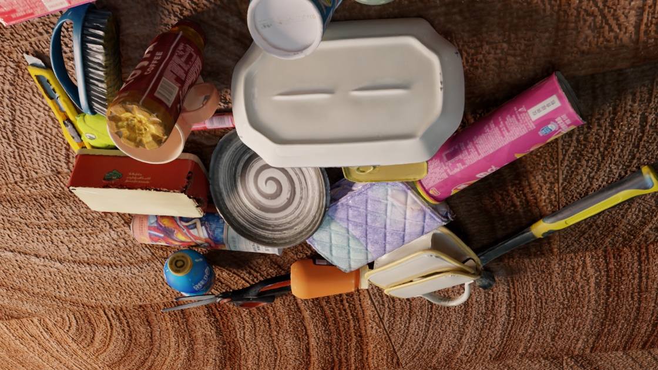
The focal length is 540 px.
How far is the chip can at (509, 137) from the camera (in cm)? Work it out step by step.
Edge pixels: (415, 184), (575, 95)
True size across the view: about 22.7 cm
Size in pixels = sqrt((575 - 415)^2 + (184 - 95)^2) = 183 px
Depth = focal length * true size / size in pixels = 540 * 22.7 / 183 = 67.0 cm
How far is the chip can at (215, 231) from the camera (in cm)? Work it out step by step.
Edge pixels: (133, 236), (282, 249)
True size across the view: about 22.5 cm
Size in pixels = sqrt((282 - 133)^2 + (249 - 236)^2) = 150 px
Depth = focal length * true size / size in pixels = 540 * 22.5 / 150 = 81.0 cm
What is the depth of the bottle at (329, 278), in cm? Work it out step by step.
Edge pixels: (290, 284), (368, 284)
True size across the view: about 13.1 cm
Size in pixels = 368 - 290 = 78 px
Depth = focal length * true size / size in pixels = 540 * 13.1 / 78 = 90.7 cm
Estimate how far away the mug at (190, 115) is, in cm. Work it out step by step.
Edge pixels: (115, 145), (219, 95)
True size across the view: about 13.4 cm
Size in pixels = sqrt((219 - 115)^2 + (145 - 95)^2) = 115 px
Depth = focal length * true size / size in pixels = 540 * 13.4 / 115 = 62.9 cm
